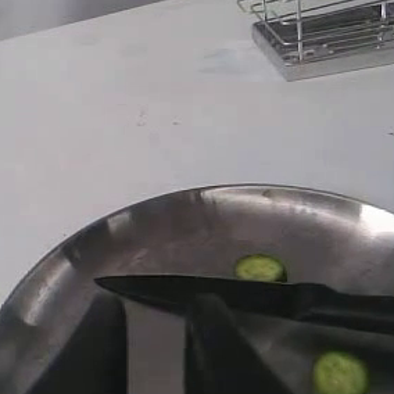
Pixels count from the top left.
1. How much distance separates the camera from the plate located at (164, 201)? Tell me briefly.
About 42 centimetres from the camera.
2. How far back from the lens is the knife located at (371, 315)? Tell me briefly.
Roughly 32 centimetres.
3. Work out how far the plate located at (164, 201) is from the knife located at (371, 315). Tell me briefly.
Looks like 15 centimetres.
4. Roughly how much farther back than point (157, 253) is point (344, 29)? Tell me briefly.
Just about 28 centimetres.
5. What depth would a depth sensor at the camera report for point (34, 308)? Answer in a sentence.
I'd estimate 36 centimetres.
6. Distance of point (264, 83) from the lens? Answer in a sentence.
The depth is 59 centimetres.
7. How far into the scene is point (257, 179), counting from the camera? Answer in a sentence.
It's 46 centimetres away.
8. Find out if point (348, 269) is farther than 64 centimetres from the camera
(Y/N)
N.
